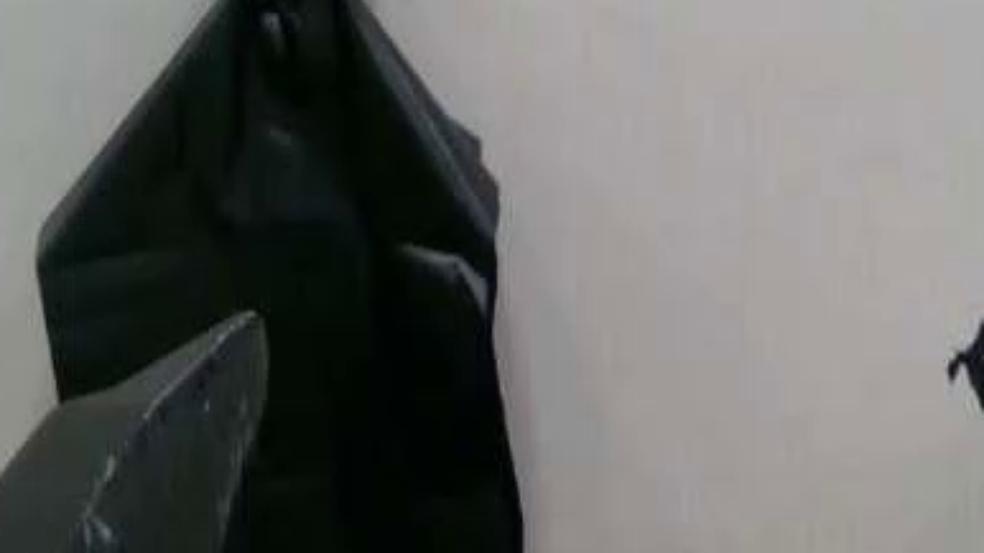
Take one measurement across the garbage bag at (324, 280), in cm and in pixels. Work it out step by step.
True size ≈ 25.5 cm
Edges: (43, 302), (496, 268)
Size in pixels = √((496 - 43)² + (302 - 268)²) = 454 px
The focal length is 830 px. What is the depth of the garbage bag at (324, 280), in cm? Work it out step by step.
Depth = focal length × true size / size in pixels = 830 × 25.5 / 454 = 46.6 cm
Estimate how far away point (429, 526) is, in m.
0.503
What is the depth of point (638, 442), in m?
0.539
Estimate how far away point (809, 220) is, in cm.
51.2
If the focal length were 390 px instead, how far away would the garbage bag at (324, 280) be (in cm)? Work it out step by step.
Depth = focal length × true size / size in pixels = 390 × 25.5 / 454 = 21.9 cm
